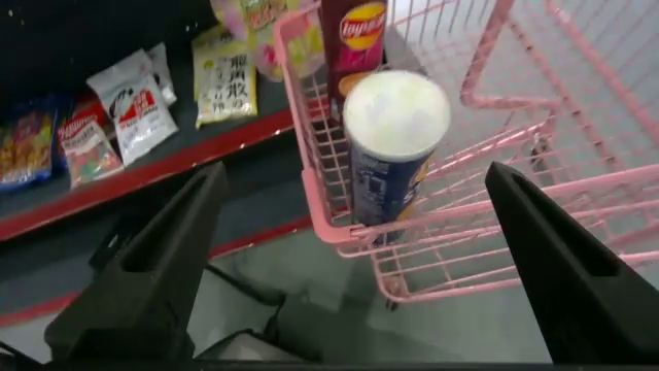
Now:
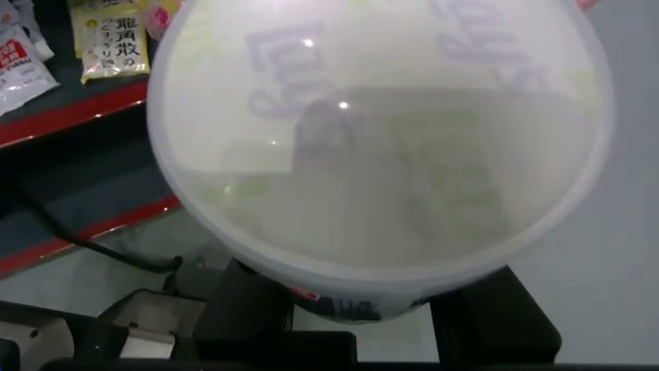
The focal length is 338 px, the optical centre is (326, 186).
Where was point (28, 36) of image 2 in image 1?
[157, 83]
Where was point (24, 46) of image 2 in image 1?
[153, 94]
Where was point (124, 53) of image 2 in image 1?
[233, 94]
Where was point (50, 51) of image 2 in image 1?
[174, 95]
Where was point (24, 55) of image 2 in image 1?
[152, 103]
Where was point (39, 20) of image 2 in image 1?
[170, 62]
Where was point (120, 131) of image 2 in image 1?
[238, 157]
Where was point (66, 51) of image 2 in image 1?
[187, 93]
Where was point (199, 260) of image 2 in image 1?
[303, 293]
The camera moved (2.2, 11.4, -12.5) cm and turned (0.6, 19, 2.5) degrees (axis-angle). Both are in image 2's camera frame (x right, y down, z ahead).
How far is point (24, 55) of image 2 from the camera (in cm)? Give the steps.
Match in image 1: (152, 103)
Lens distortion: small
With the camera's turn undone = (152, 103) rotated by (-0.6, -19, -2.5) degrees = (-31, 96)
Shift in x = -31 - 24 = -55 px
Pixels from centre = -31 - 326 = -357 px
Depth = (focal length × move right - pixels from centre × move ahead) / shift = (338 × 2.2 - (-357) × (-12.5)) / (-55) = (743.6 - 4462.5) / (-55) = -3718.9 / (-55) = 67.6 cm
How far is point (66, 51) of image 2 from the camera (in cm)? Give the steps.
Match in image 1: (187, 93)
Lens distortion: small
With the camera's turn undone = (187, 93) rotated by (-0.6, -19, -2.5) degrees = (24, 86)
Shift in x = 24 - 66 = -42 px
Pixels from centre = 24 - 326 = -302 px
Depth = (focal length × move right - pixels from centre × move ahead) / shift = (338 × 2.2 - (-302) × (-12.5)) / (-42) = (743.6 - 3775) / (-42) = -3031.4 / (-42) = 72.2 cm
